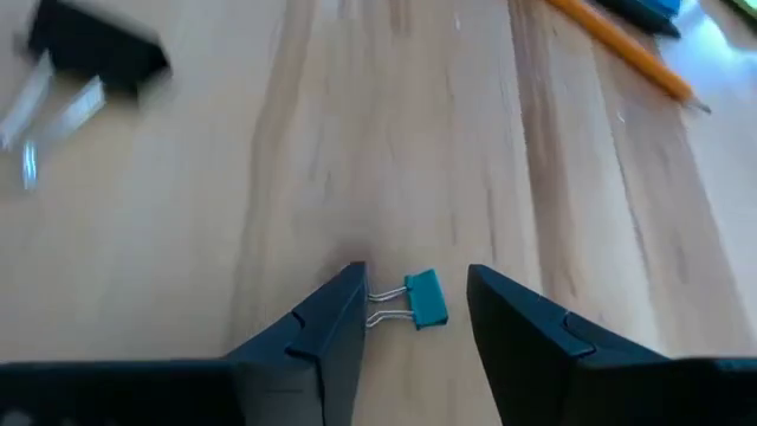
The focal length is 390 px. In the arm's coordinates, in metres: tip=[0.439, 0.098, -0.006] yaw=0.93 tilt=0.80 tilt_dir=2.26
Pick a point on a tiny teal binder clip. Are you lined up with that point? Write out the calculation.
Tiny teal binder clip: at (422, 299)
Going straight down, the gripper lands at: (421, 279)
Gap right in the image ≈ 0.001 m
Gap up in the image ≈ -0.006 m
Image right, in the arm's axes = (cos(yaw), sin(yaw)) = (cos(0.93), sin(0.93)) = (0.598, 0.802)
Image up, in the arm's axes = (-sin(yaw), cos(yaw)) = (-0.802, 0.598)
Move = gap right × image right + gap up × image up = 0.001 × (0.598, 0.802) + (-0.006) × (-0.802, 0.598) = (0.005, -0.003) m
Target = tip + move = (0.439, 0.098) + (0.005, -0.003) = (0.444, 0.095) m
Distance to move = √(0.005² + (-0.003)²) = 0.006 m
Lined up (within 0.02 m)? 0.006 < 0.02, so yes
